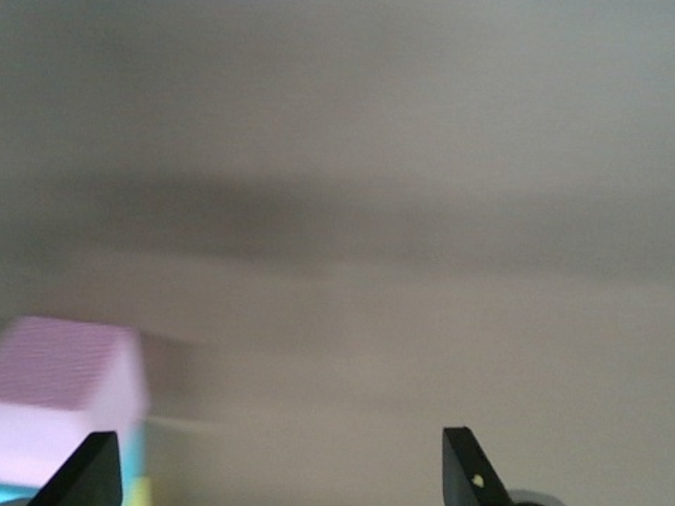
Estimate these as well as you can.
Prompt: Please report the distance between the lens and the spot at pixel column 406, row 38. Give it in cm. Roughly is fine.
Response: 20

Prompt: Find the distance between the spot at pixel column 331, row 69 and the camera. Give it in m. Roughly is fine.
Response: 0.21

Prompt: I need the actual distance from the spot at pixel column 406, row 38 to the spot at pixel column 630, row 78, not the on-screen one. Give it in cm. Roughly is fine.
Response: 9

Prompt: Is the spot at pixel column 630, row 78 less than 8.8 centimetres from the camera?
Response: no

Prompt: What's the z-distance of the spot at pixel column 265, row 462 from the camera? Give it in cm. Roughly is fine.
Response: 35

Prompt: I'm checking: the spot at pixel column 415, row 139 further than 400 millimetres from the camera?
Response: no

